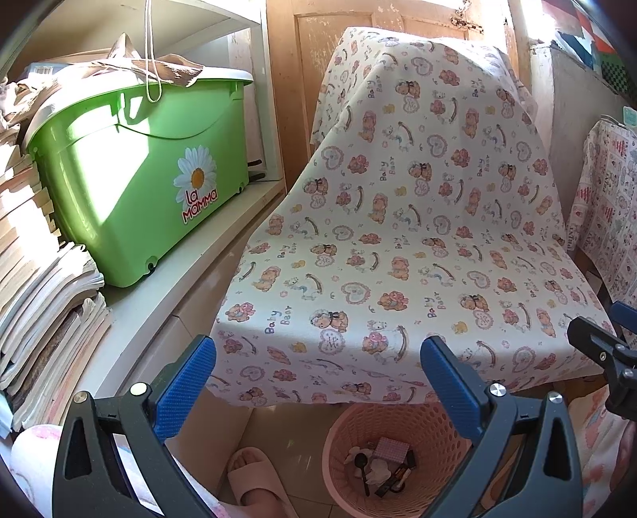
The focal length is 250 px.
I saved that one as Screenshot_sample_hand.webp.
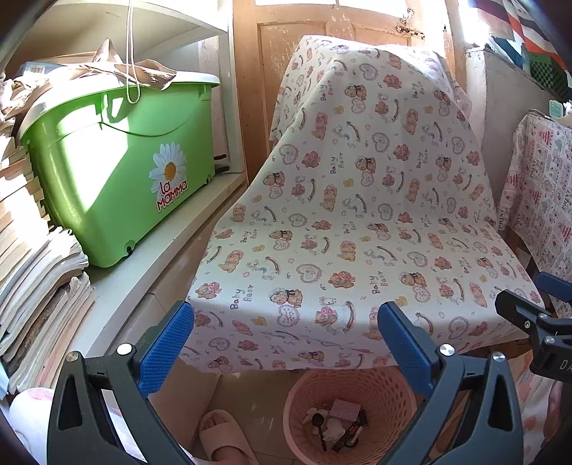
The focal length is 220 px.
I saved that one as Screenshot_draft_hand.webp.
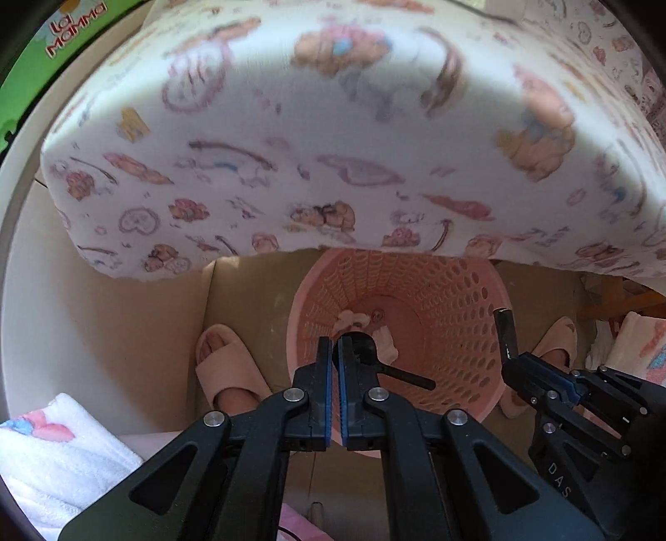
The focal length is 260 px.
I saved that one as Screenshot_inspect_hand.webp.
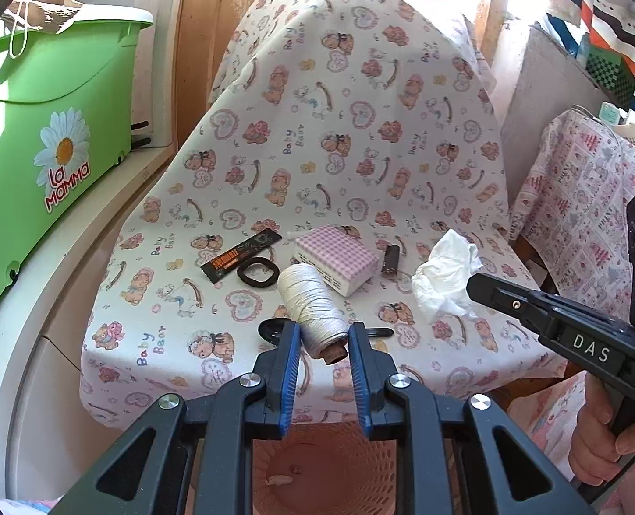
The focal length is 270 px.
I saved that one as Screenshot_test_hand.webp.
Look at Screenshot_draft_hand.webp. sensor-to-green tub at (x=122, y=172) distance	0.240 m.
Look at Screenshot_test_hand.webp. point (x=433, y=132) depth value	0.314 m.
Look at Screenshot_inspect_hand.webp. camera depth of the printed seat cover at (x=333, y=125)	0.057 m.
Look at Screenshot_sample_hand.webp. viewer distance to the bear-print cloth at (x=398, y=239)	0.354 m.
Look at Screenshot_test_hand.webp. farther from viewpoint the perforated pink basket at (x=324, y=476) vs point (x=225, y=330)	The perforated pink basket at (x=324, y=476).
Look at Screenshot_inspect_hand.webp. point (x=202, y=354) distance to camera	0.398 m.
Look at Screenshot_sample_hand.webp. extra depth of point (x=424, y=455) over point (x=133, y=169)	0.147 m.
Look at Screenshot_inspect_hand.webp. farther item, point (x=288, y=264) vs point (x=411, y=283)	Point (x=288, y=264).
